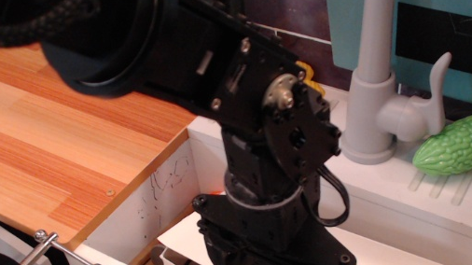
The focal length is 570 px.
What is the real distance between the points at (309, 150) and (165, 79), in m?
0.090
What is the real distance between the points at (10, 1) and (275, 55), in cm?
10.0
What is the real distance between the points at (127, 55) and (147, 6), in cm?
1.4
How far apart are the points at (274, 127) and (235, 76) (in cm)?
3.2
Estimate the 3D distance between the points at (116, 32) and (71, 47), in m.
0.013
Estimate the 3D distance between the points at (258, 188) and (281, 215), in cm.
2.3
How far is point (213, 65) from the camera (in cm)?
20.0
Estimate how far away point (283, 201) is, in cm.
27.3
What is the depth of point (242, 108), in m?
0.211
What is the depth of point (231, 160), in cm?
27.1
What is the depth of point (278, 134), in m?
0.230
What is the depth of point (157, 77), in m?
0.181
